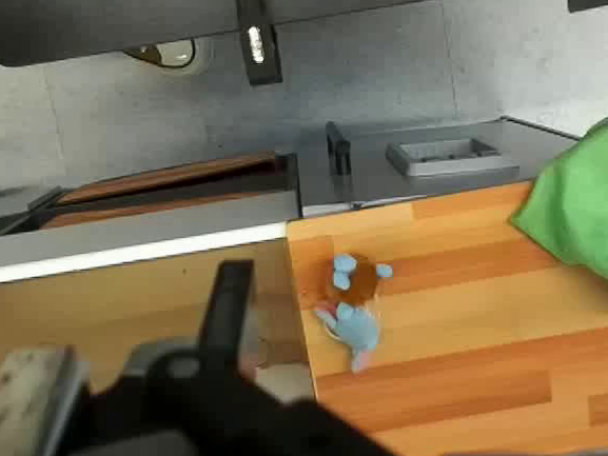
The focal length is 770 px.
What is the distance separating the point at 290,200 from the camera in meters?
0.77

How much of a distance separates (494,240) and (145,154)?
75.8cm

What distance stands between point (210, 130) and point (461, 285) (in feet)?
2.28

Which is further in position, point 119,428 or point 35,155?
point 35,155

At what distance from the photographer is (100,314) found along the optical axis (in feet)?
2.51

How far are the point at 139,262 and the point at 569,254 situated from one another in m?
0.39

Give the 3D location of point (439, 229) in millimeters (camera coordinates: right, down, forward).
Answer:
(113, 1, 634)

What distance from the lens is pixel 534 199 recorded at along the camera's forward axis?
0.61m

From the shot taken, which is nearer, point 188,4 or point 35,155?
point 188,4

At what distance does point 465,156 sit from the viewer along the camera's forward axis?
79.1cm

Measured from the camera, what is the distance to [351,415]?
2.208ft

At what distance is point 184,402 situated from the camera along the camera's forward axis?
106 mm

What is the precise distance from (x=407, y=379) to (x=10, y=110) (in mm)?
865

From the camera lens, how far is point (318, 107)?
1228mm

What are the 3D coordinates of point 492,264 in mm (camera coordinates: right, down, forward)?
(157, 31, 638)

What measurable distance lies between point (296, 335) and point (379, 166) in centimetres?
22.3

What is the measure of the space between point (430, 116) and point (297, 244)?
638 millimetres

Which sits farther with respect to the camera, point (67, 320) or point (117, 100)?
point (117, 100)

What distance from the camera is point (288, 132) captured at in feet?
4.07

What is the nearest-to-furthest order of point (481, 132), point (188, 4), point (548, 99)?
1. point (188, 4)
2. point (481, 132)
3. point (548, 99)

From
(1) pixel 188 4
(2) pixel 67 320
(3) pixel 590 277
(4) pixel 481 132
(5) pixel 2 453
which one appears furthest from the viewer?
(4) pixel 481 132

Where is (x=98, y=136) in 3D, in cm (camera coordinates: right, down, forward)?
(-32.8, -14.8, 125.3)

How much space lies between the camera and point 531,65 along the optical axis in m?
1.20
